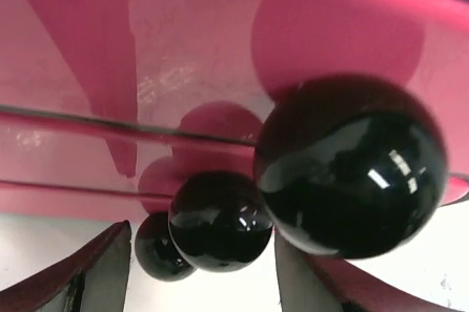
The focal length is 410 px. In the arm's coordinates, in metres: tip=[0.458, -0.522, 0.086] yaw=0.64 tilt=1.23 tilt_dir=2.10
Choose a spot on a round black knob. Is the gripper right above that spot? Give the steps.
Round black knob: pixel (351, 156)
Where the gripper would land: (202, 230)
Gap right in the image ≈ -0.007 m (as if seen from straight overhead; perspective puts the point's pixel right of the landing spot)
Gap up in the image ≈ -0.010 m (as if seen from straight overhead; perspective puts the point's pixel above the landing spot)
Image right, in the arm's axes = (cos(yaw), sin(yaw)) = (cos(0.64), sin(0.64)) = (0.802, 0.597)
Image up, in the arm's axes = (-sin(yaw), cos(yaw)) = (-0.597, 0.802)
Move = gap right × image right + gap up × image up = -0.007 × (0.802, 0.597) + (-0.010) × (-0.597, 0.802) = (0.000, -0.012) m
New position = tip + move = (0.458, -0.522) + (0.000, -0.012) = (0.458, -0.534) m
Length of the move = √(0.000² + (-0.012)²) = 0.012 m
Lined up (within 0.02 m)? 0.012 < 0.02, so yes
